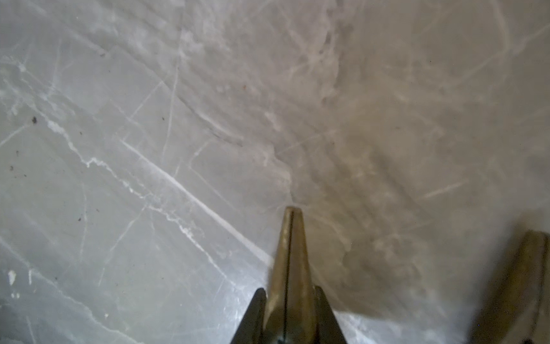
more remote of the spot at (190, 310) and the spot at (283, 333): The spot at (190, 310).
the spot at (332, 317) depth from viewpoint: 7.4 cm.
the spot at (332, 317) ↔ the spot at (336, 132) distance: 6.4 cm.
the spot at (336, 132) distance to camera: 8.8 cm.
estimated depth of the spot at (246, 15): 9.3 cm.
